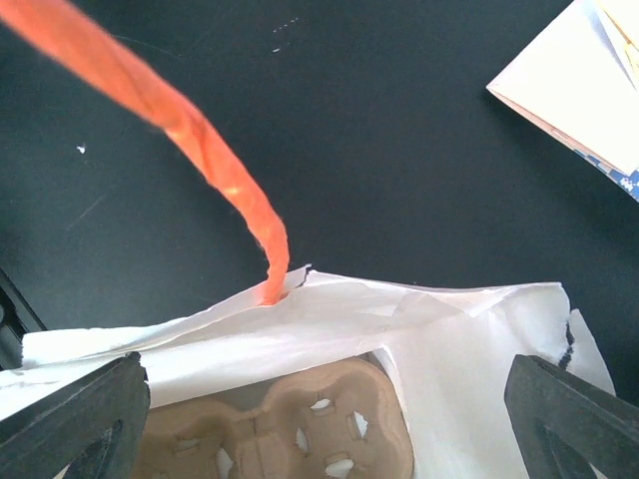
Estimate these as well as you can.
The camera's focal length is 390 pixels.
[request] Checking: how far is the point at (x=116, y=131) from my camera right now in cm? Roughly is fine.
[reply] About 35 centimeters
[request] In this photo, does the point at (x=394, y=266) lie less than 20 centimeters from the point the shot was taken from? Return a boolean.
[reply] False
[request] closest to cam between the point at (x=105, y=420) and the point at (x=166, y=62)?
[reply] The point at (x=105, y=420)
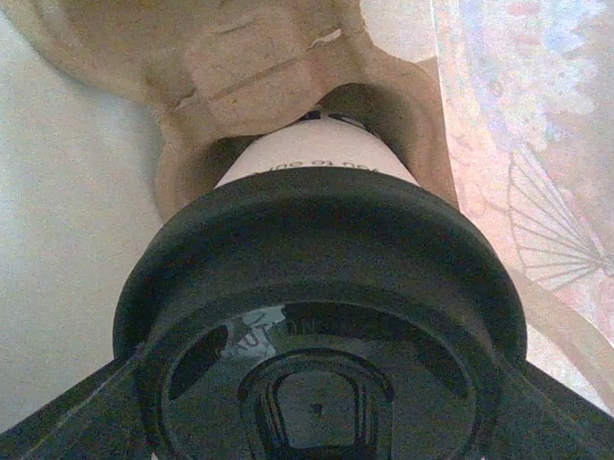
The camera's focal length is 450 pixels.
[request] Checking: how far is the point at (x=192, y=448) from my camera right now in cm? Roughly is fine.
[reply] About 9 centimeters
[request] In this photo, does the point at (x=35, y=107) lie less than 21 centimeters from the point the shot was taken from? Return a boolean.
[reply] True
[request] closest to cam between the point at (x=364, y=250) and the point at (x=97, y=32)?
[reply] The point at (x=364, y=250)
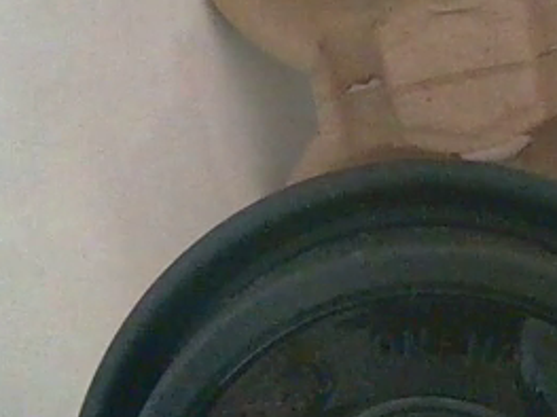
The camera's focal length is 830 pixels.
[request] Checking: how far is the point at (x=293, y=348) from my camera right now in cm? Roughly is fine.
[reply] About 9 centimeters
[request] In this photo, does the point at (x=483, y=341) lie less than 12 centimeters from the point the shot was taken from? Return a boolean.
[reply] True
[request] closest to cam between the point at (x=515, y=280) and the point at (x=206, y=104)?
[reply] The point at (x=515, y=280)
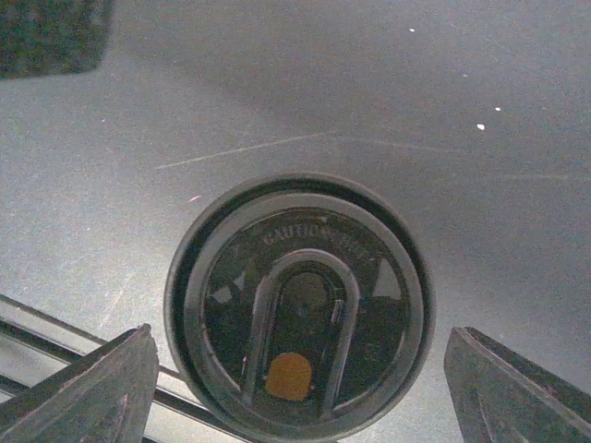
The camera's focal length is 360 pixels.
[request] Checking: how far is the point at (x=388, y=364) from my camera right now in cm? Roughly is fine.
[reply] About 10 centimeters
[request] In this photo, does the point at (x=133, y=423) lie less than 3 centimeters from the point the shot was taken from? Return a boolean.
[reply] False
[request] closest to cam between the point at (x=437, y=398) and the point at (x=255, y=390)?
[reply] The point at (x=255, y=390)
